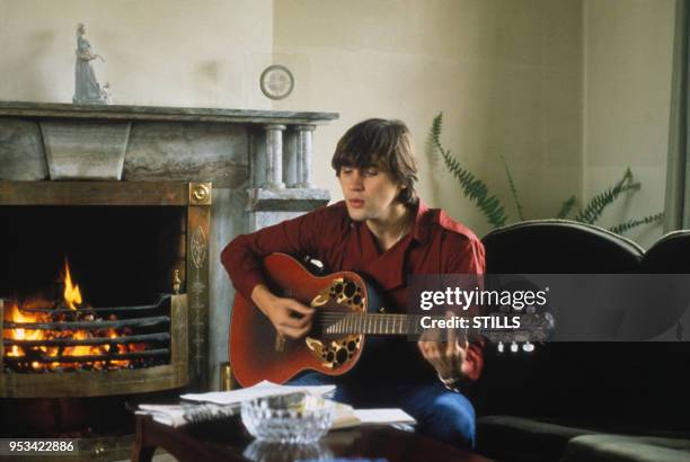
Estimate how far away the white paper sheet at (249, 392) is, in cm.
198.0
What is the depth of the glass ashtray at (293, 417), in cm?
168.9
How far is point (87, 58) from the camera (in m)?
3.293
